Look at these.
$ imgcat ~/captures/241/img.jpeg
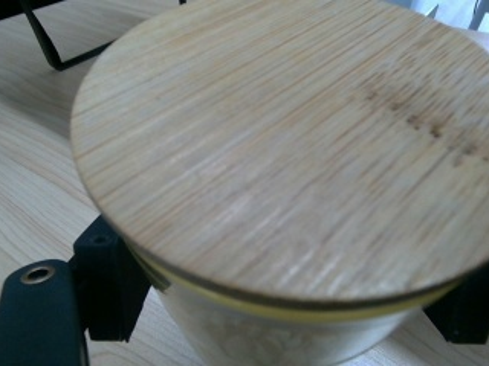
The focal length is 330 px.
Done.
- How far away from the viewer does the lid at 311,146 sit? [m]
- Approximately 0.057 meters.
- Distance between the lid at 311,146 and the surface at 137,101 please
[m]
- I get 0.034 meters.
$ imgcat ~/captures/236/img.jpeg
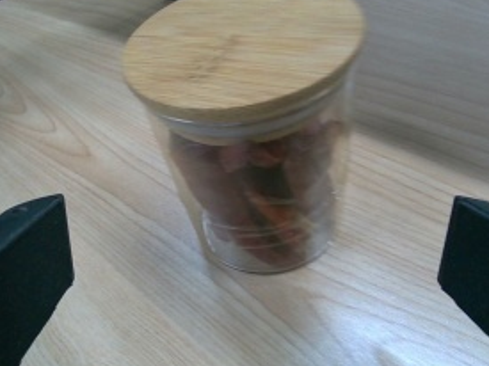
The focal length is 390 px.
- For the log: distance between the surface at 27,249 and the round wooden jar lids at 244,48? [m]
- Approximately 0.058 meters.
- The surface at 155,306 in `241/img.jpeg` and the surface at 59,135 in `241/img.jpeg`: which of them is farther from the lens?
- The surface at 59,135 in `241/img.jpeg` is more distant.
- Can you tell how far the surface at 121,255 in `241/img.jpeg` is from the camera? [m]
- Approximately 0.073 meters.
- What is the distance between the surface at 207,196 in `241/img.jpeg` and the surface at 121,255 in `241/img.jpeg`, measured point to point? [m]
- Around 0.034 meters, point to point.
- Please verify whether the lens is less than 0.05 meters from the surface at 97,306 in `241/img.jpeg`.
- No.
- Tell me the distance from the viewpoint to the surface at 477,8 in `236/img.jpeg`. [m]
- I'd estimate 0.203 meters.
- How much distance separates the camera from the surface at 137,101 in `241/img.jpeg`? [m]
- 0.063 meters.
